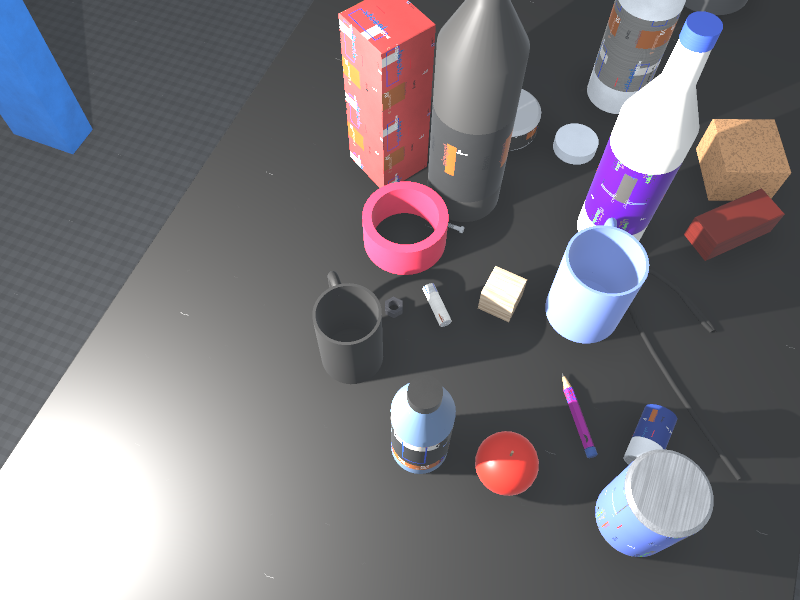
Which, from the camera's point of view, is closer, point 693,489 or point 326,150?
point 693,489

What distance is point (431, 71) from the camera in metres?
0.76

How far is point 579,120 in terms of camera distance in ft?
3.08

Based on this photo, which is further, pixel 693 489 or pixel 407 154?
pixel 407 154

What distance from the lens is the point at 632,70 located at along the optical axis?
34.57 inches

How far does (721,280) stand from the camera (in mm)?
826

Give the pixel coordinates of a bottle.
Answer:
[652,135]

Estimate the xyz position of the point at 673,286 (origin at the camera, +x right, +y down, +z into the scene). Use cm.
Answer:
(31.1, -1.5, 81.6)

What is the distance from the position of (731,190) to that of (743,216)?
53mm

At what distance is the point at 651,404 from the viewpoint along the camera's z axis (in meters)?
0.73

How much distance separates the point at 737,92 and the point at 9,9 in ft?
4.44

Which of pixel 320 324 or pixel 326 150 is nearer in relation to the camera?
pixel 320 324

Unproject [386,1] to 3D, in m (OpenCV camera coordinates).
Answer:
(-0.014, -0.300, 0.722)

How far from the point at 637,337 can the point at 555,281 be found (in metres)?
0.12

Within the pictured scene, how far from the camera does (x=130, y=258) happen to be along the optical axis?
162.3 centimetres

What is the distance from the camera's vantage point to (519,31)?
653 millimetres

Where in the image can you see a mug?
(602,271)

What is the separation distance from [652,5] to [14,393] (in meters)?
1.36

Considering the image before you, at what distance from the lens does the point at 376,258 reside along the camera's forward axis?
820 millimetres
